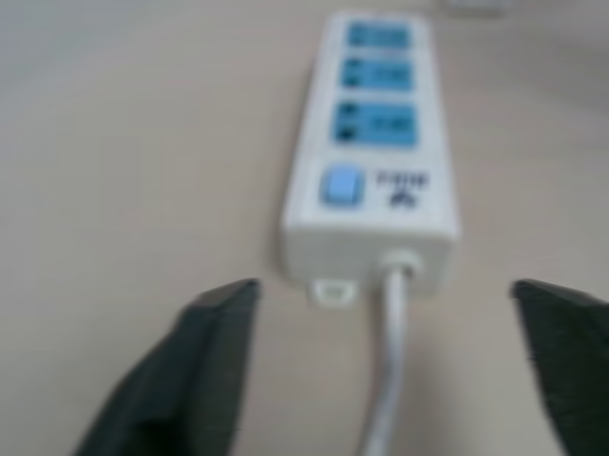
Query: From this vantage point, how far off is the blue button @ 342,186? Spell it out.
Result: fourteen centimetres
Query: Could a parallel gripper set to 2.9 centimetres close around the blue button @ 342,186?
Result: yes
